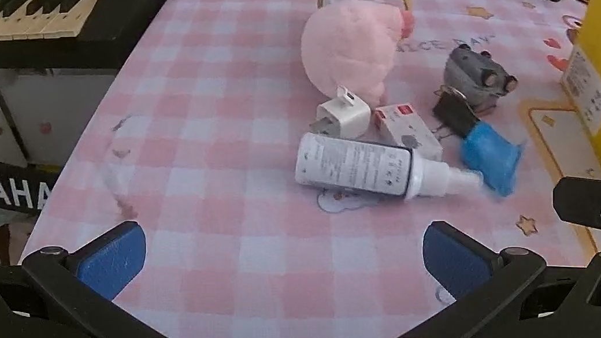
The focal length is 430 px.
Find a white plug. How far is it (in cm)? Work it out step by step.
Location: (344, 117)
Endpoints: (318, 105), (369, 124)
Apparent size = √((369 − 318)² + (124 − 105)²) = 54 px
Real size ≈ 3.9 cm
Distance from the camera = focal length × real size ÷ apparent size = 430 × 3.9 ÷ 54 = 31.1 cm
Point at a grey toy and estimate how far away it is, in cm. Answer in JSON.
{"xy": [470, 73], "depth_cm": 30.8}
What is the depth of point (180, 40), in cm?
42.3
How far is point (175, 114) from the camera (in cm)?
33.5
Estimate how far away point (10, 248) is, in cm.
87.4
